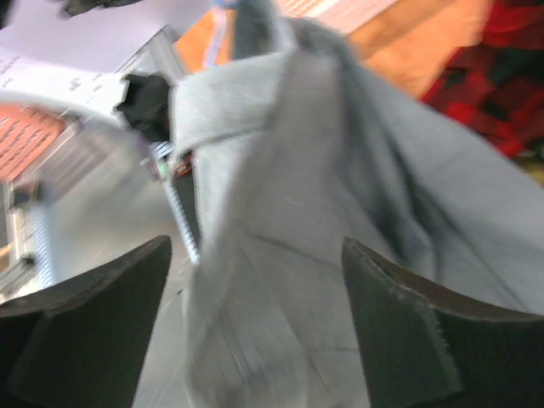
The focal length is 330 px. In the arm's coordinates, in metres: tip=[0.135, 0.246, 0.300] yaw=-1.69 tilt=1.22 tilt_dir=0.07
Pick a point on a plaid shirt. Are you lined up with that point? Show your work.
Plaid shirt: at (488, 88)
Going straight down, the gripper lands at: (374, 283)
Gap right in the image ≈ 0.135 m
Gap up in the image ≈ 0.162 m
Image right, in the arm's axes = (cos(yaw), sin(yaw)) = (cos(-1.69), sin(-1.69)) = (-0.119, -0.993)
Image up, in the arm's axes = (-sin(yaw), cos(yaw)) = (0.993, -0.119)
Move = gap right * image right + gap up * image up = 0.135 * (-0.119, -0.993) + 0.162 * (0.993, -0.119) = (0.145, -0.153) m
Target = tip + move = (0.135, 0.246) + (0.145, -0.153) = (0.280, 0.093) m
Length of the move = sqrt(0.145^2 + (-0.153)^2) = 0.211 m
Lined up (within 0.02 m)? 0.211 >= 0.02, so no
